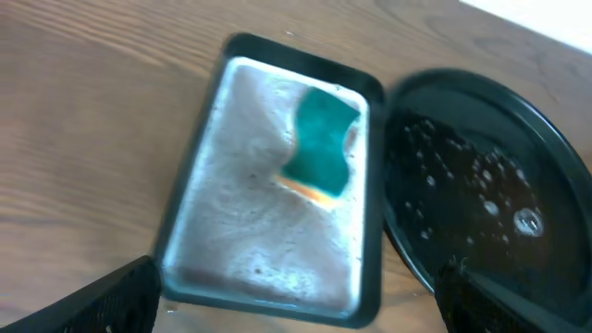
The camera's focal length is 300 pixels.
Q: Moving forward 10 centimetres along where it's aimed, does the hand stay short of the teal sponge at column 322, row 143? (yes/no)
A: yes
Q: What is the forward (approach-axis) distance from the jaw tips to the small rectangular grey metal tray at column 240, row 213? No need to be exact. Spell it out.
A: sixteen centimetres
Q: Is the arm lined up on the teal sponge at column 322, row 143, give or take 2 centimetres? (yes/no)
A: no
